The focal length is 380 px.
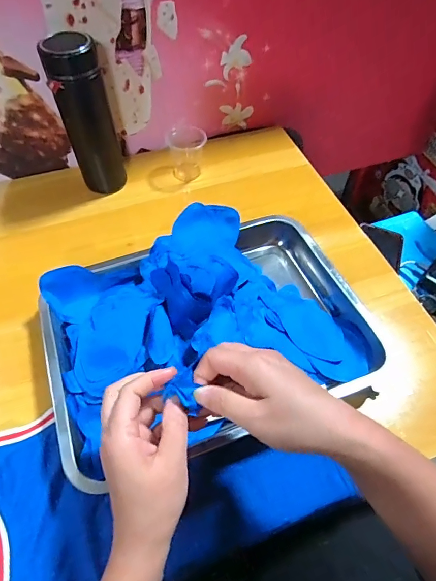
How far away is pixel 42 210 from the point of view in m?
0.629

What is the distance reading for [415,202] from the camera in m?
1.153

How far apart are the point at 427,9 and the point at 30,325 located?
127.5 cm

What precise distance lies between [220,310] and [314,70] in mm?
1175

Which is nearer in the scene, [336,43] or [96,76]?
[96,76]

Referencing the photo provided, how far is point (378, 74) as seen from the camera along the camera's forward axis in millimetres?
1179

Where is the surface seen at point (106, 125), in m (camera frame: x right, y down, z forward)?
(-0.171, -0.254, 0.590)

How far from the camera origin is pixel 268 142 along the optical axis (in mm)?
793

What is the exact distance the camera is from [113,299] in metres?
0.478

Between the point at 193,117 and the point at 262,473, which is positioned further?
the point at 193,117

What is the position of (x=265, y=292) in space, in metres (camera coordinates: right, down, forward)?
(0.060, 0.003, 0.492)

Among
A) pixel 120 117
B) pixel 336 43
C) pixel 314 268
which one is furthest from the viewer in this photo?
pixel 336 43

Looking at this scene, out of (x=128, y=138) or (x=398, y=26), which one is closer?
(x=128, y=138)

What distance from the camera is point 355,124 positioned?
4.136 feet

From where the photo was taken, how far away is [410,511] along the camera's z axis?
0.257m

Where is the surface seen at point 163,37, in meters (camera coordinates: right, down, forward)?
(-0.087, -0.406, 0.615)

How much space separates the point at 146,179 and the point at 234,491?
0.513 meters

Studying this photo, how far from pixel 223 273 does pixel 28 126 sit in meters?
0.439

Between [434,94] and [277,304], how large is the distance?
38.58 inches

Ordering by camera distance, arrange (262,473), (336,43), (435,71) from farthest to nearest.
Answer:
(336,43) → (435,71) → (262,473)

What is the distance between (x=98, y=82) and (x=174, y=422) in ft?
1.591

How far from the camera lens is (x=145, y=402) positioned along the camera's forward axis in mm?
320

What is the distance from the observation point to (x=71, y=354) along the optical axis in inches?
17.50
